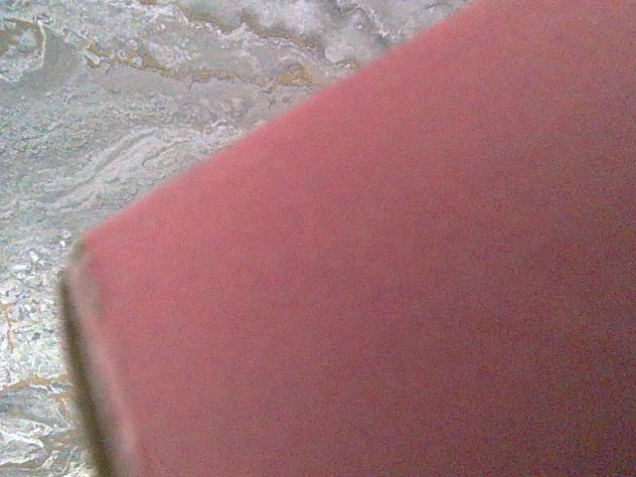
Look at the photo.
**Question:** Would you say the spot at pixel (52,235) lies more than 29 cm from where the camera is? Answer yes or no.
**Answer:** No.

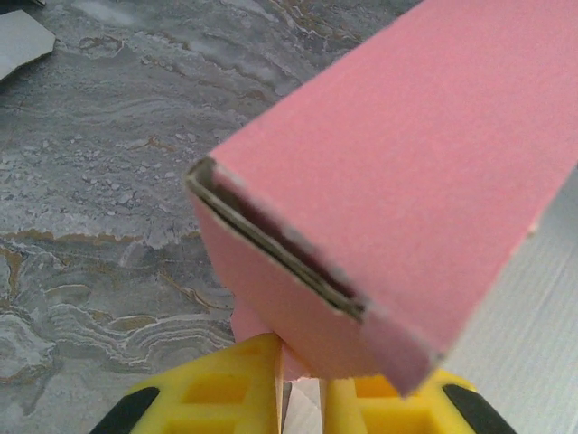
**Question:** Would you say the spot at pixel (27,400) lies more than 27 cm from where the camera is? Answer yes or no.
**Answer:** No.

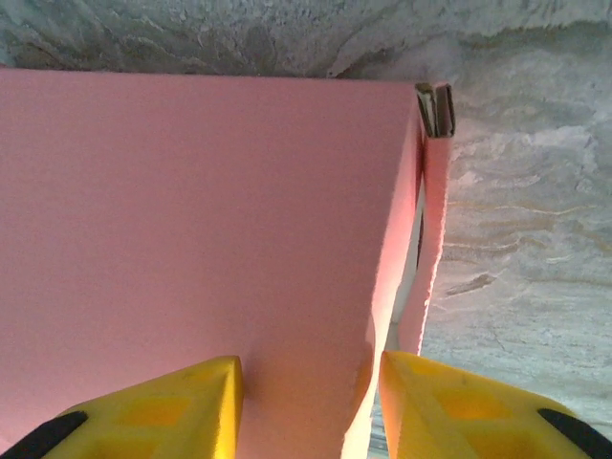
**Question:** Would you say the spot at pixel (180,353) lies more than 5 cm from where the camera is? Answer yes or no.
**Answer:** Yes.

